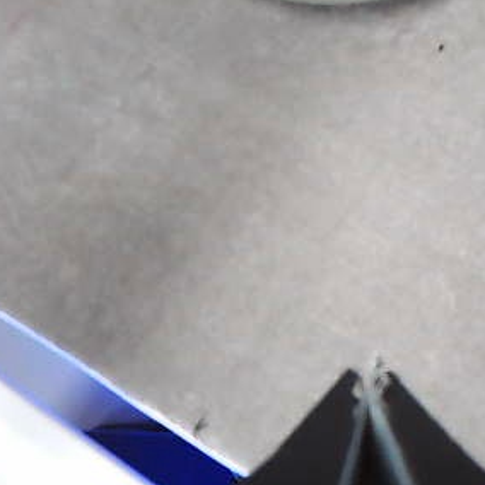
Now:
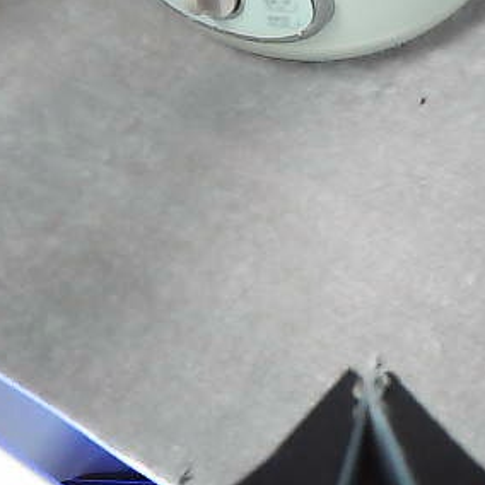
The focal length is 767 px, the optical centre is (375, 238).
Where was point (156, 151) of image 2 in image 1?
[168, 98]
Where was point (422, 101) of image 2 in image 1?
[440, 48]
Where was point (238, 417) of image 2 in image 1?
[251, 366]
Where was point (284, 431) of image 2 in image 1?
[297, 380]
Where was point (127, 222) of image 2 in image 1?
[140, 170]
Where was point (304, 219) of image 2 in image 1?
[319, 168]
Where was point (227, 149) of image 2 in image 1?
[241, 96]
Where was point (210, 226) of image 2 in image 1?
[224, 174]
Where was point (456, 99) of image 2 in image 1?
[475, 46]
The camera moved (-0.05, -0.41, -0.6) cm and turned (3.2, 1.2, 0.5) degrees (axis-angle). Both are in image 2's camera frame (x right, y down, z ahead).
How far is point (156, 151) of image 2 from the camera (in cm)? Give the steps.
Match in image 1: (168, 98)
Lens distortion: small
Corrected for the turn = (168, 98) rotated by (-3.2, -1.2, -0.5) degrees = (151, 143)
Parallax in y = 143 - 151 = -8 px, too small to triangulate
Estimated depth ≈ 45.6 cm
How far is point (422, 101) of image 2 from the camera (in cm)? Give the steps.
Match in image 1: (440, 48)
Lens distortion: small
Corrected for the turn = (440, 48) rotated by (-3.2, -1.2, -0.5) degrees = (422, 93)
Parallax in y = 93 - 101 = -8 px, too small to triangulate
Estimated depth ≈ 46.1 cm
